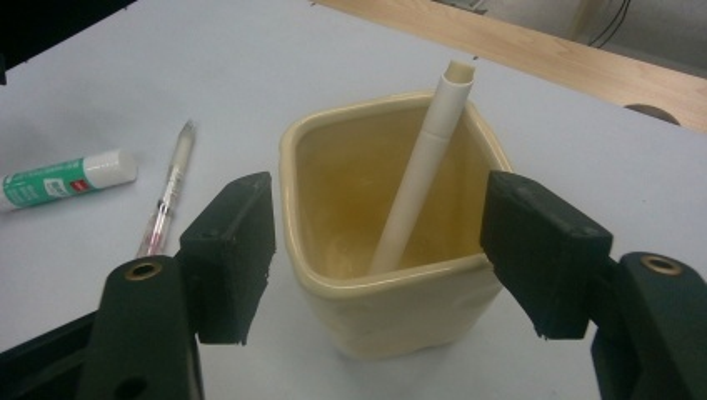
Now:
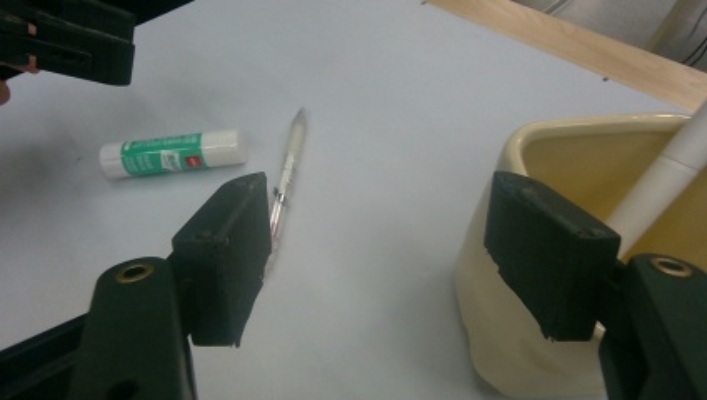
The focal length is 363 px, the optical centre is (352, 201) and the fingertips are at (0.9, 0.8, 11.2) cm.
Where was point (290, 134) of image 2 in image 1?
[177, 147]
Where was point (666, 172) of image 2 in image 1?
[425, 143]
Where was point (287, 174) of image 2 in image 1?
[171, 185]
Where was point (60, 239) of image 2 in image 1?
out of view
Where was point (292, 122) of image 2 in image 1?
[179, 135]
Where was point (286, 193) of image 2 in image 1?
[170, 203]
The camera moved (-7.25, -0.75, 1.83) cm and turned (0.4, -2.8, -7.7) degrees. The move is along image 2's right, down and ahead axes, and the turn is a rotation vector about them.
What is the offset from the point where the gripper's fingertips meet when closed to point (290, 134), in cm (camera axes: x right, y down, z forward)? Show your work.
Match in image 1: (177, 147)
Lens distortion: small
Without the rotation = (177, 147) rotated by (-0.4, 2.8, 7.7) degrees = (207, 129)
Shift in x = 207 - 290 = -83 px
Pixels from centre = 207 - 352 = -145 px
Depth = (focal length × move right - pixels from centre × move ahead) / shift = (363 × (-7.25) - (-145) × 1.83) / (-83) = (-2631.75 - (-265.35)) / (-83) = -2366.4 / (-83) = 28.5 cm
Right of the camera = (x - centre x) × depth / focal length = (290 - 352) × 28.5 / 363 = -4.9 cm
Down from the camera = (y - centre y) × depth / focal length = (134 - 201) × 28.5 / 363 = -5.3 cm
Offset = (right, down, depth) - fingertips = (-4.9, -5.3, 28.5) - (0.9, 0.8, 11.2) = (-5.8, -6.1, 17.3) cm
Would the fingertips close on that exact spot? no
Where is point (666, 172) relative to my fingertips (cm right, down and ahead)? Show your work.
Match in image 1: (425, 143)
Lens distortion: small
Without the rotation = (425, 143) rotated by (-0.4, 2.8, 7.7) degrees = (451, 157)
Shift in x = 451 - 666 = -215 px
Pixels from centre = 451 - 352 = 99 px
Depth = (focal length × move right - pixels from centre × move ahead) / shift = (363 × (-7.25) - 99 × 1.83) / (-215) = (-2631.75 - 181.17) / (-215) = -2812.92 / (-215) = 13.1 cm
Right of the camera ≈ 11.5 cm
Down from the camera ≈ -1.0 cm
Offset = (right, down, depth) - fingertips = (11.5, -1.0, 13.1) - (0.9, 0.8, 11.2) = (10.6, -1.8, 1.9) cm
Would the fingertips close on that exact spot? no
